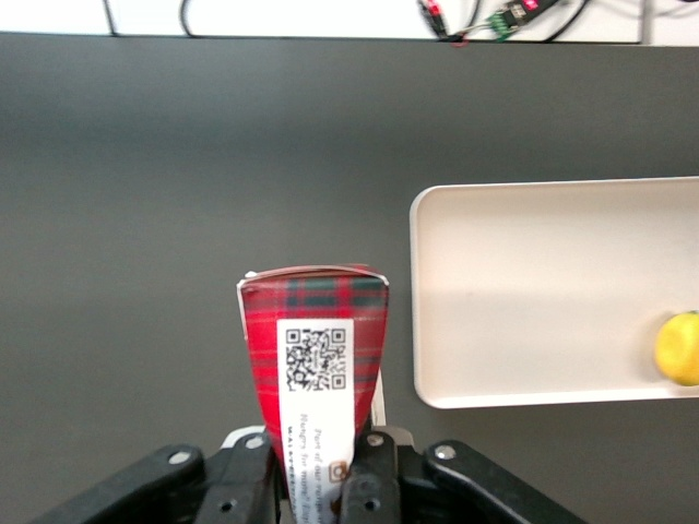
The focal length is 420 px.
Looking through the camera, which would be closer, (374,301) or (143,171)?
(374,301)

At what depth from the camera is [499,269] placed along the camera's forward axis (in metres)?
0.506

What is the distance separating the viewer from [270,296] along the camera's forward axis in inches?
4.53

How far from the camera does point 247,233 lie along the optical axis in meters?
0.503

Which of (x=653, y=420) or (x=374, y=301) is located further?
(x=653, y=420)

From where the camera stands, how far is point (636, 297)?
510mm

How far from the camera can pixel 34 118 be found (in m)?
0.493

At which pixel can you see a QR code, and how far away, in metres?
(315, 359), 0.113 metres

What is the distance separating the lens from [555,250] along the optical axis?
0.506m

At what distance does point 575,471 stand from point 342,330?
544mm

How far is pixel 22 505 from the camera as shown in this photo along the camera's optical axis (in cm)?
51.1

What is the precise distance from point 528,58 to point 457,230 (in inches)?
8.68

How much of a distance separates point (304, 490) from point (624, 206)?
53.5 centimetres

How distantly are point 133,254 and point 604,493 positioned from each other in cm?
64.4

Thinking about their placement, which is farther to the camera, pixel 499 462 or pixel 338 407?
pixel 499 462

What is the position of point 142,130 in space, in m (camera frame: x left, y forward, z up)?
(0.247, 0.496, 0.162)

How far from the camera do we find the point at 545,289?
50.8 centimetres

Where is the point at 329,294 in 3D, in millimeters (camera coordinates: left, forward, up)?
(6, 115, -7)
